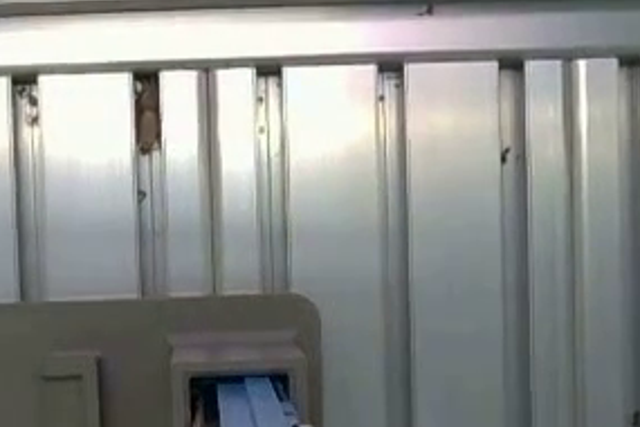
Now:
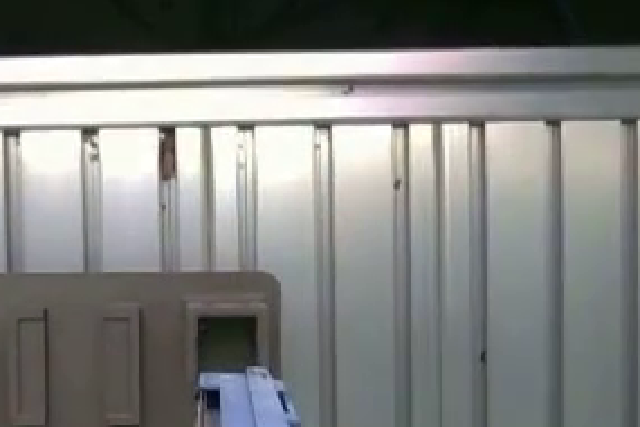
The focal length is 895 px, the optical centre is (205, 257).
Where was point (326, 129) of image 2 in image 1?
[395, 70]
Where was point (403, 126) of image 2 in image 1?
[515, 66]
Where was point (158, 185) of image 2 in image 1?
[133, 163]
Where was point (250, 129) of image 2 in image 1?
[275, 72]
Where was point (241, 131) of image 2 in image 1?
[261, 76]
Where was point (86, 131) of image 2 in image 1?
[19, 78]
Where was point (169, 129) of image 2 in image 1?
[149, 73]
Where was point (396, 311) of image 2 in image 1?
[506, 354]
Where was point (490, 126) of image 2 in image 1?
out of view
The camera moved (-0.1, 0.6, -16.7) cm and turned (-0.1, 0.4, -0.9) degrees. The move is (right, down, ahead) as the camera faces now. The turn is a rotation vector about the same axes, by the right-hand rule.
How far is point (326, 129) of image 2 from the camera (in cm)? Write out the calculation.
In image 1: (395, 70)
Lens distortion: small
With the camera's turn undone = (395, 70) rotated by (0.1, -0.4, 0.9) degrees = (391, 72)
Disparity in x = 391 - 326 = 65 px
Pixels from centre = 391 - 205 = 186 px
Depth = (focal length * move right - pixels from centre * move ahead) / disparity = (895 * (-0.1) - 186 * (-16.7)) / 65 = (-89.5 - (-3106.2)) / 65 = 3016.7 / 65 = 46.4 cm
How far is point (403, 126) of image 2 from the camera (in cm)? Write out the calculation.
In image 1: (515, 66)
Lens distortion: small
With the camera's turn undone = (515, 66) rotated by (0.1, -0.4, 0.9) degrees = (511, 70)
Disparity in x = 511 - 403 = 108 px
Pixels from centre = 511 - 205 = 306 px
Depth = (focal length * move right - pixels from centre * move ahead) / disparity = (895 * (-0.1) - 306 * (-16.7)) / 108 = (-89.5 - (-5110.2)) / 108 = 5020.7 / 108 = 46.5 cm
